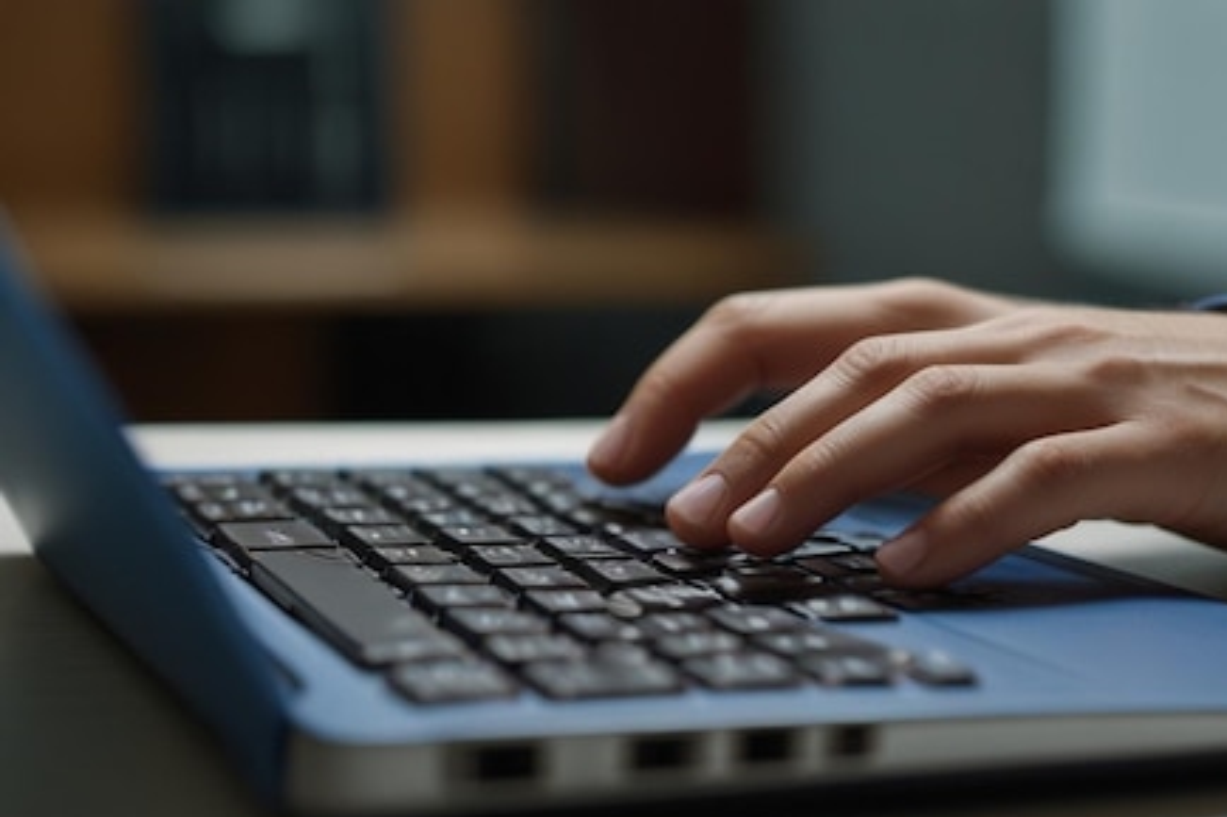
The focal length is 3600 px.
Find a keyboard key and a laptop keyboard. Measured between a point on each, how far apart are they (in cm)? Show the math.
Keyboard key: at (349, 606), depth ≈ 68.6 cm
Laptop keyboard: at (552, 586), depth ≈ 71.3 cm
Offset in the image plane ≈ 3.6 cm
Depth offset = 71.3 - 68.6 = 2.7 cm
Distance = √(offset in the image plane² + depth offset²) = √(3.6² + 2.7²) = 4.5 cm
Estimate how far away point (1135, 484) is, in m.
0.80
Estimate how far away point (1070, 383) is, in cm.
81.2
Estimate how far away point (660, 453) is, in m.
0.90
